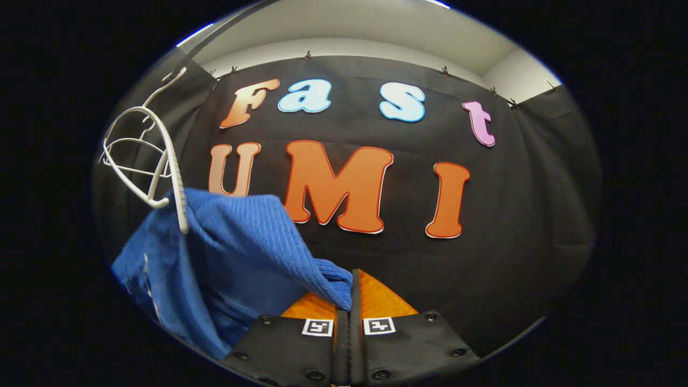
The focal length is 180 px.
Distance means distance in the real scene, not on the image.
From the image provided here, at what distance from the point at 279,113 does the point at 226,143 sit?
309 millimetres

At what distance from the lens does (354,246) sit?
0.56m

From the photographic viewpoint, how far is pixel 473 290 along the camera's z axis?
503 mm

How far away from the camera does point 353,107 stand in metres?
0.62

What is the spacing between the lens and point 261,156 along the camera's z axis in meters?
0.62

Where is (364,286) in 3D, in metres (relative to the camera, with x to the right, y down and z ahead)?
(0.014, 0.074, 0.110)

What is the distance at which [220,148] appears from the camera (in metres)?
0.64

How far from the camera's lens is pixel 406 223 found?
1.811ft

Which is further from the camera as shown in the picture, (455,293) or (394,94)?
(394,94)

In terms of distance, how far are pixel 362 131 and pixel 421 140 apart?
0.766 feet

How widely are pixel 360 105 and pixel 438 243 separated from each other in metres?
0.68

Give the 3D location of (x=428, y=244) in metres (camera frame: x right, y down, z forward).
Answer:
(0.294, 0.190, 0.540)

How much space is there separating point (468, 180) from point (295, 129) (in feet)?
2.41

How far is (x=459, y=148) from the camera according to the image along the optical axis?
0.57m

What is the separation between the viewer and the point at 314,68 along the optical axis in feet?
2.21

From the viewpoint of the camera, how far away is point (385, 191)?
0.57 m

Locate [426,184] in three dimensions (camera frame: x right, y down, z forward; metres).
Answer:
(0.288, -0.055, 0.562)

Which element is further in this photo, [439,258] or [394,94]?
[394,94]

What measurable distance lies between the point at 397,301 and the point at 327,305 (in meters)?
0.04

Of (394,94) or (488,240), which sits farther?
(394,94)

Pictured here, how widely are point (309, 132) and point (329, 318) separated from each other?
2.177ft
